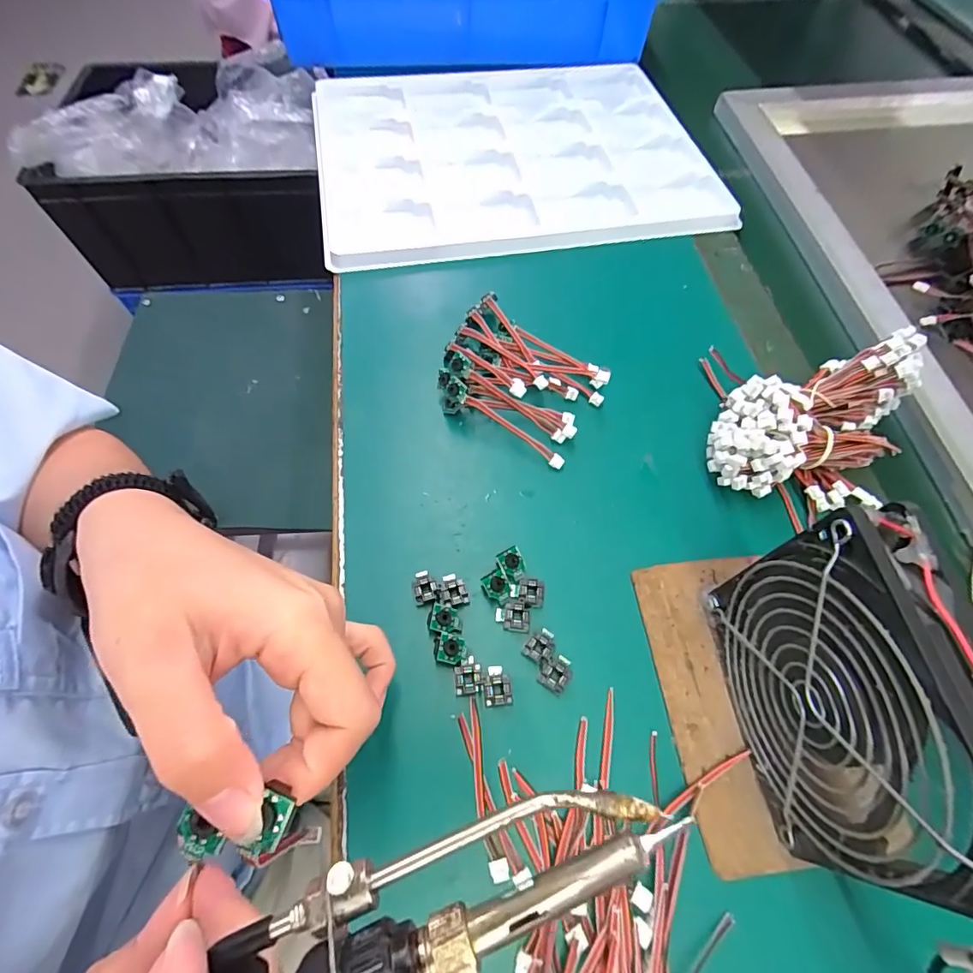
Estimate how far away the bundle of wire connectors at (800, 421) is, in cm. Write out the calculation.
Edges: (700, 363), (924, 363)
True span ≈ 14.1 cm
Apparent span = 924 - 700 = 224 px
Focal length ≈ 490 px
Depth = focal length × true span / apparent span = 490 × 14.1 / 224 = 30.8 cm
